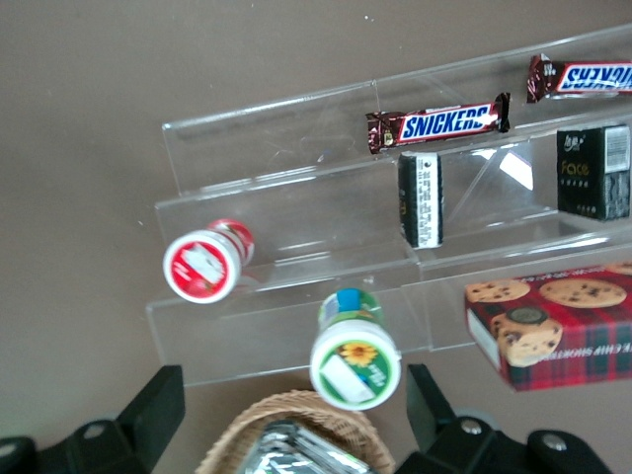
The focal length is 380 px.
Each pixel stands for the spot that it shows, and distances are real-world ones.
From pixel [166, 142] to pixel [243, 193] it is 11 centimetres.
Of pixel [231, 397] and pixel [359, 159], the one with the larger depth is pixel [231, 397].
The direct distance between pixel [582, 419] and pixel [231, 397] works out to 46 centimetres.
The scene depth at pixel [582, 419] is 49 centimetres.
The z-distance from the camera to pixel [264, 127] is 43 centimetres.
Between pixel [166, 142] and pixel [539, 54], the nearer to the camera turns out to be pixel [539, 54].
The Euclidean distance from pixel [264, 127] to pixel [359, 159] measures 11 centimetres.
